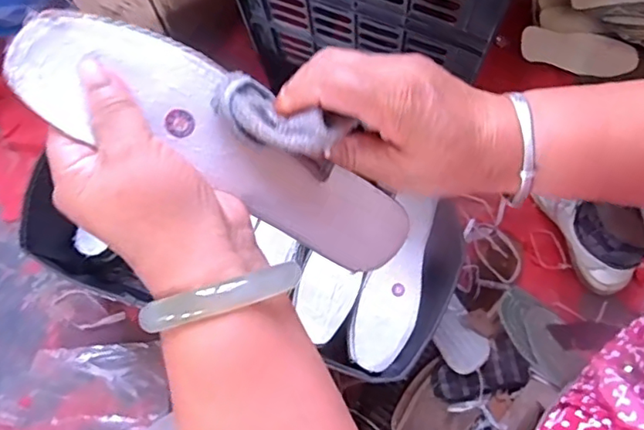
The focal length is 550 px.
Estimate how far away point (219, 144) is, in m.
0.285
